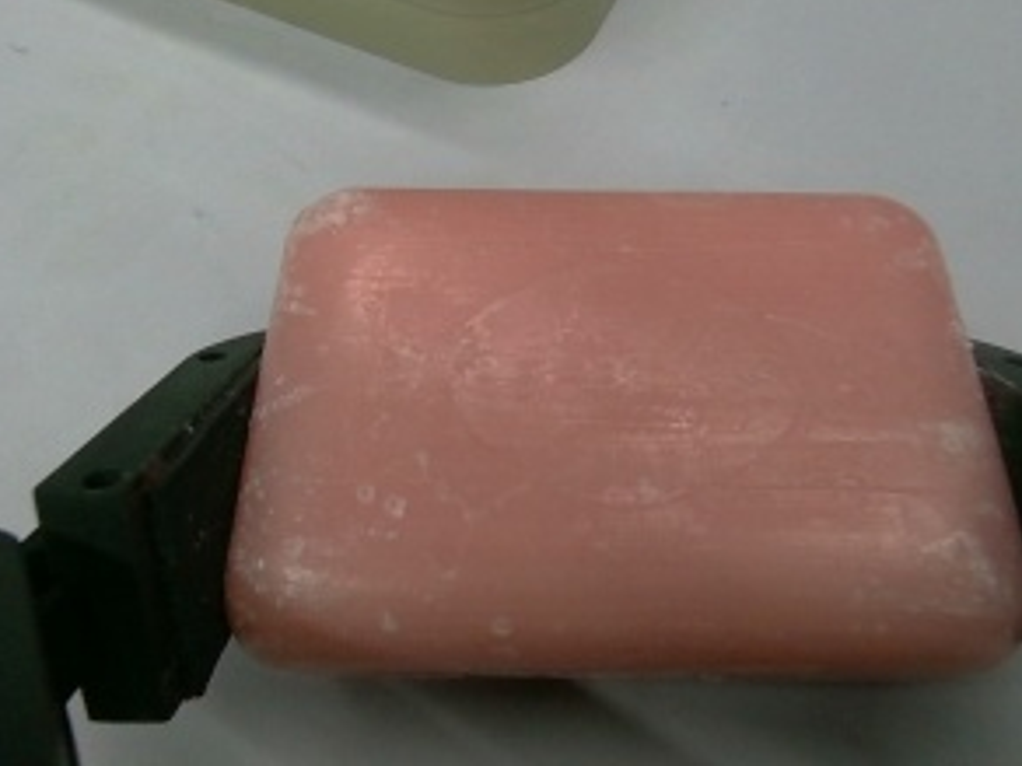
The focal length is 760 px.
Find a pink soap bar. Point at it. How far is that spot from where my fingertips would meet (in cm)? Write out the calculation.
Where the fingertips would meet: pixel (597, 390), depth ≈ 11.2 cm
Pink soap bar: pixel (624, 452), depth ≈ 6.8 cm
Forward = object depth - fingertip depth = 6.8 - 11.2 = -4.4 cm
Right of the fingertips ≈ -0.1 cm
Down from the fingertips ≈ 0.3 cm
Distance = √(forward² + right² + down²) = √((-4.4)² + (-0.1)² + 0.3²) = 4.4 cm
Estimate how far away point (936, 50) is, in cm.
13.7
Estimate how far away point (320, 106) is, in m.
0.131
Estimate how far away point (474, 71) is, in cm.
13.0
